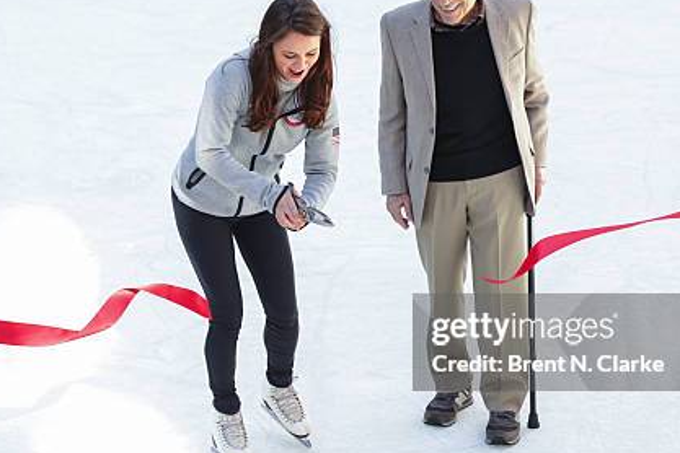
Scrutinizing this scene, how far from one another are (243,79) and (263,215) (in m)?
0.52

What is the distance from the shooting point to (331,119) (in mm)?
6606

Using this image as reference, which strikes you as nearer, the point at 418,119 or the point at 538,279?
the point at 418,119

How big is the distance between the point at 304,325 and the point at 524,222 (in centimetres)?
137

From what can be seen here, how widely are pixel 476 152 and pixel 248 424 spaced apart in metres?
1.03

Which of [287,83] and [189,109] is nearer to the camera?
[287,83]

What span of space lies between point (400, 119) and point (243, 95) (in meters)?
0.69

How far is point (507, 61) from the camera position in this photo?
6.66 meters

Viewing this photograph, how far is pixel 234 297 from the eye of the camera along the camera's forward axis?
6.74 meters

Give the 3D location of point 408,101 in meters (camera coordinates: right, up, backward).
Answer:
(0.16, 0.28, -6.79)

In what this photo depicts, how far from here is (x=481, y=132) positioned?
6.81 meters

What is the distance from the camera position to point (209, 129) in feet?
20.8

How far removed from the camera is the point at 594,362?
25.7ft

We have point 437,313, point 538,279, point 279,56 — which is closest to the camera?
point 279,56

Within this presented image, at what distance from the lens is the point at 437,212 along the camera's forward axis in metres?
7.01

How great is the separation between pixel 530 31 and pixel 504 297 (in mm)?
716

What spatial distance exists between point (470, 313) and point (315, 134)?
5.44 ft

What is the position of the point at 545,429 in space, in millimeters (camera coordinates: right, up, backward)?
(501, -495, -7315)

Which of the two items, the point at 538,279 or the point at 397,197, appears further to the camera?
the point at 538,279

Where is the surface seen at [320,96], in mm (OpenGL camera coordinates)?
(-42, 278, -6426)

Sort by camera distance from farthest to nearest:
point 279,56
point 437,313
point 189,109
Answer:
point 189,109 > point 437,313 > point 279,56

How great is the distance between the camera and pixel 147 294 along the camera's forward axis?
8653 mm

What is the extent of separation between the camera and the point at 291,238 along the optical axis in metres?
9.30
